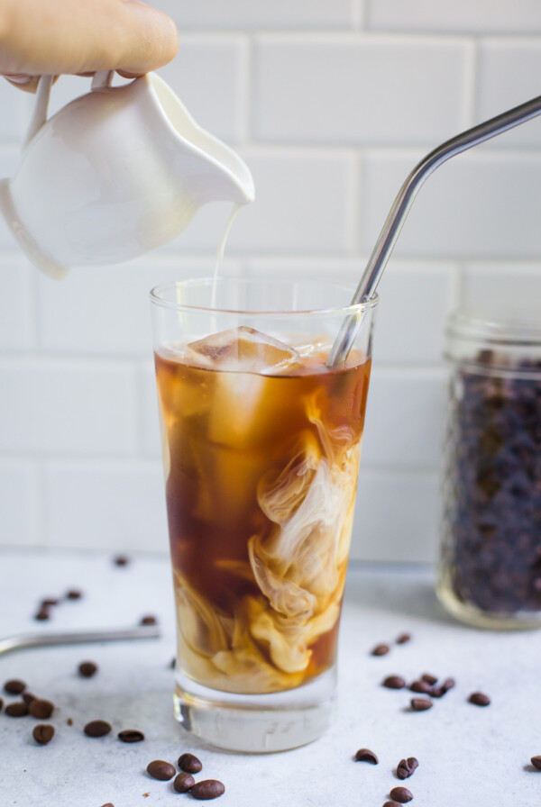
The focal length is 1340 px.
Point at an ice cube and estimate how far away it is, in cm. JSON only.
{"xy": [241, 352], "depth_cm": 42.7}
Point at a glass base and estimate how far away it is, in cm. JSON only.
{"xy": [257, 714], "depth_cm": 45.5}
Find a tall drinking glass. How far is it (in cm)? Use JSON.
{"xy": [259, 498], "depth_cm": 43.6}
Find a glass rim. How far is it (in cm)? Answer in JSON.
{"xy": [259, 312], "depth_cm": 41.9}
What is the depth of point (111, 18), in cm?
40.2
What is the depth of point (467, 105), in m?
0.56
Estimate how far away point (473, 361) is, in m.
0.54
